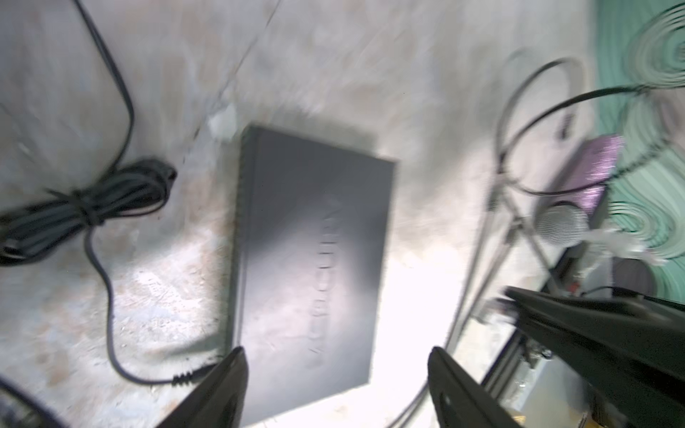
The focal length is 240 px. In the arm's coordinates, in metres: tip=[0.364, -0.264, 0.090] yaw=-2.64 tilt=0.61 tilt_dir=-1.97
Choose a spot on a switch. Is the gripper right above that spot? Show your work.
Switch: at (311, 259)
Spot straight below the gripper: (290, 303)
Error right in the picture: about 0.014 m
Error up in the picture: about 0.023 m
Picture right, in the arm's axes = (cos(yaw), sin(yaw)) = (cos(-2.64), sin(-2.64)) = (-0.877, -0.481)
Picture up, in the arm's axes = (-sin(yaw), cos(yaw)) = (0.481, -0.877)
Move = error right * picture right + error up * picture up = 0.014 * (-0.877, -0.481) + 0.023 * (0.481, -0.877) = (-0.001, -0.027) m
Target = tip + move = (0.364, -0.264) + (-0.001, -0.027) = (0.363, -0.291) m
Distance to move = sqrt((-0.001)^2 + (-0.027)^2) = 0.027 m
Lined up (within 0.02 m)? 0.027 >= 0.02, so no
